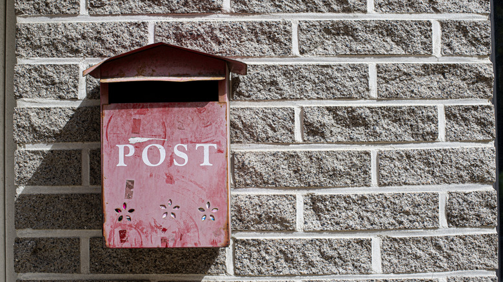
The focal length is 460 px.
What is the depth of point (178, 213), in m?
0.676
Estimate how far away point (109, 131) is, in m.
0.677
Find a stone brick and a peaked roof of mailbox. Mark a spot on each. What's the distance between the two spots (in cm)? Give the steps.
Stone brick: pixel (302, 168), depth ≈ 79.0 cm
Peaked roof of mailbox: pixel (230, 62), depth ≈ 69.4 cm
Offset in the image plane ≈ 20.5 cm
Depth offset = 79.0 − 69.4 = 9.6 cm
Total distance = √(offset in the image plane² + depth offset²) = √(20.5² + 9.6²) = 22.6 cm
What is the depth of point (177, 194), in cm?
67.8
